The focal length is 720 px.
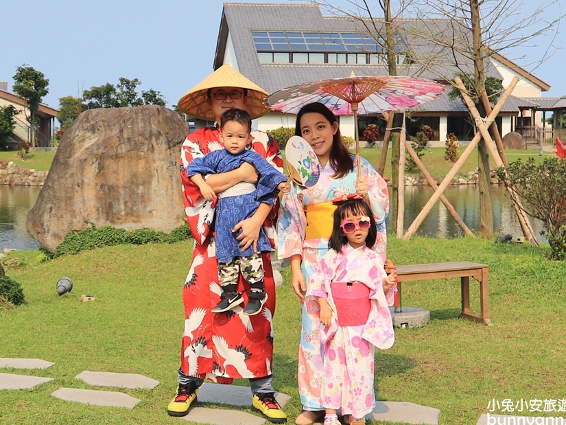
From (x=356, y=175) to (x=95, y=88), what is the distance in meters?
37.5

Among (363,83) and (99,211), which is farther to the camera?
(99,211)

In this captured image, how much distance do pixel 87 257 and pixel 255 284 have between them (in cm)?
765

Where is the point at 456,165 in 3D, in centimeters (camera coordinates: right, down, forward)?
(272, -74, 1128)

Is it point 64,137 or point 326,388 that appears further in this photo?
point 64,137

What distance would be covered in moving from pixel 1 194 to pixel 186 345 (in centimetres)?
2628

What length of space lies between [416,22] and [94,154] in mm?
7203

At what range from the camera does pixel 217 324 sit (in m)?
4.48

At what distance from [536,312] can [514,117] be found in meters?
37.2

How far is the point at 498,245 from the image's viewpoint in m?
10.7

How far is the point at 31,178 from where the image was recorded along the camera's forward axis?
33.0 meters

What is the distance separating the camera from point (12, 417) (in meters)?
4.13

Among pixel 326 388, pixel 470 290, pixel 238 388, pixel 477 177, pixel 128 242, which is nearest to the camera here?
pixel 326 388

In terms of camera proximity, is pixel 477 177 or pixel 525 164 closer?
pixel 525 164

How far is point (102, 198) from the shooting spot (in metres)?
12.4

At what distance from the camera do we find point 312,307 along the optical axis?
431cm

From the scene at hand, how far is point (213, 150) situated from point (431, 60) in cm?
858

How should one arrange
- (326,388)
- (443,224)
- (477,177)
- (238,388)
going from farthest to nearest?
1. (477,177)
2. (443,224)
3. (238,388)
4. (326,388)

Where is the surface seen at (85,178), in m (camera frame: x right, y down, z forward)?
(-3.42, -0.59, 12.43)

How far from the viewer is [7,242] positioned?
626 inches

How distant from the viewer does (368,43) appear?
34.4 metres

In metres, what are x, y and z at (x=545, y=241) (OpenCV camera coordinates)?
(5.03, 0.55, 13.86)

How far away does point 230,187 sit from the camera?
445 centimetres
